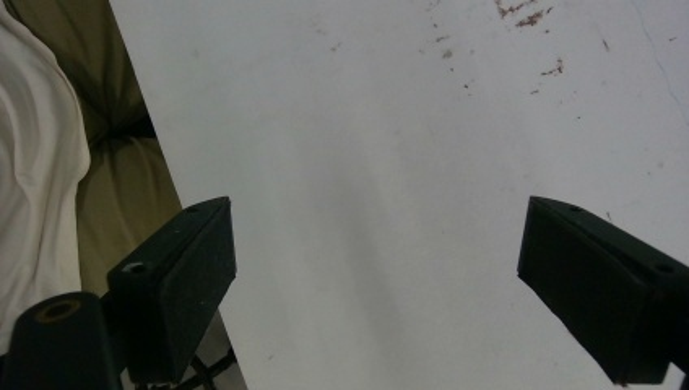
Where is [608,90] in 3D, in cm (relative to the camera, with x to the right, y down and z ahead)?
(15.9, -6.3, 21.0)

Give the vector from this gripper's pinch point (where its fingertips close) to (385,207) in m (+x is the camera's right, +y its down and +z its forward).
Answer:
(0.016, 0.001, 0.100)

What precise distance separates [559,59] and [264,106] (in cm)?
18.1

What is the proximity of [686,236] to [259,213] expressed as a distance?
0.831 ft

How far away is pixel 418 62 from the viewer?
214mm

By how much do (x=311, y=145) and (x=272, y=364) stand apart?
13.5 cm

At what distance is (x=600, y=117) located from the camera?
0.689 feet

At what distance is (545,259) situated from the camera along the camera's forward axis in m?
0.088

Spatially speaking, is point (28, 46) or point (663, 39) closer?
point (663, 39)

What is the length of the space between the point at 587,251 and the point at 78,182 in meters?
0.406

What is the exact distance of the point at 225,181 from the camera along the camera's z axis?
0.708 feet

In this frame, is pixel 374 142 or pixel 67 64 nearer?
pixel 374 142

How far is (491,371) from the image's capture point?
0.682ft

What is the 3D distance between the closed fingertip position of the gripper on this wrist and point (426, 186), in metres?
0.108

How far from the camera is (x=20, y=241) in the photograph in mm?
314

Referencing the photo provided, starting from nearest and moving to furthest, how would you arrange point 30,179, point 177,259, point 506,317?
point 177,259
point 506,317
point 30,179

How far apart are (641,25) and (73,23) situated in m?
0.477

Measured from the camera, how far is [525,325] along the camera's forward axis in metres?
0.208

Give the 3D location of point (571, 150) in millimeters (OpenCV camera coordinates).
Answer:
(136, -26, 210)

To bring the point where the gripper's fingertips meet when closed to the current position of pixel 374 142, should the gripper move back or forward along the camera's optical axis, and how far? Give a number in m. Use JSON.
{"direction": "forward", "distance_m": 0.101}

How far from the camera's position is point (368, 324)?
0.692ft

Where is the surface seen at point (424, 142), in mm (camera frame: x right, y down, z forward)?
(49, -31, 212)

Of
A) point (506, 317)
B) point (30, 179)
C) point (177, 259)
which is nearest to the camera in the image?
point (177, 259)

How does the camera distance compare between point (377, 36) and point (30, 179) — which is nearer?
point (377, 36)

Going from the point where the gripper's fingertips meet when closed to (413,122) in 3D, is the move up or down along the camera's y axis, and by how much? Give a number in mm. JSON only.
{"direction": "up", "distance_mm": 50}

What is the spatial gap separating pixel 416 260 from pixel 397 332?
44mm

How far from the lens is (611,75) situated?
21.0 centimetres
